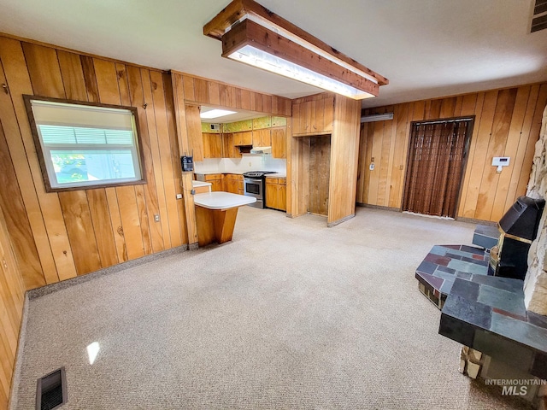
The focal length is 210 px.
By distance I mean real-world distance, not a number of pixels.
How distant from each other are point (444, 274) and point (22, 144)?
4419 mm

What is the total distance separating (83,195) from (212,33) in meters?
2.23

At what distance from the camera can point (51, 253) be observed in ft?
7.66

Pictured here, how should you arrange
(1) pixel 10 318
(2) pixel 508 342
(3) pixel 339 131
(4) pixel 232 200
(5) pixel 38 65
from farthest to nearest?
(3) pixel 339 131 > (4) pixel 232 200 > (5) pixel 38 65 > (1) pixel 10 318 > (2) pixel 508 342

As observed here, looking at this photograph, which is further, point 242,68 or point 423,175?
point 423,175

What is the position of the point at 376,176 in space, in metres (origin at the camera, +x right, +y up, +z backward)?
(2.66, 0.74, -5.52)

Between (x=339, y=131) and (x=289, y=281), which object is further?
(x=339, y=131)

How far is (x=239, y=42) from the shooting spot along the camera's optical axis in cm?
165

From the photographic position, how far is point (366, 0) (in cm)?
154

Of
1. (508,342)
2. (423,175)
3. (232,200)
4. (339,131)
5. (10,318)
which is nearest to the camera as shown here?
(508,342)

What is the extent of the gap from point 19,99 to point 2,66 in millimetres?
271

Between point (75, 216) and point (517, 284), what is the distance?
417 cm

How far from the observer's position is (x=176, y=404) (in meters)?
1.29

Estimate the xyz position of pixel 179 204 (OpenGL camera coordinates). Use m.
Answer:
(-1.43, 0.01, -3.23)

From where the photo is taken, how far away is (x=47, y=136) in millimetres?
2250

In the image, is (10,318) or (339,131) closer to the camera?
(10,318)

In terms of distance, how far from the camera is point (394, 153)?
5148mm

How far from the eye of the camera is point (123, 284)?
250 centimetres

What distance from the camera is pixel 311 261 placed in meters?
2.97

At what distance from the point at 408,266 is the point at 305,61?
274cm

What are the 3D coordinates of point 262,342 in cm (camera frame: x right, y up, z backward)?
(-8, -110, -170)

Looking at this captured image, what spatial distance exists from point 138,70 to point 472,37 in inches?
142

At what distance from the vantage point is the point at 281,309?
2064 millimetres
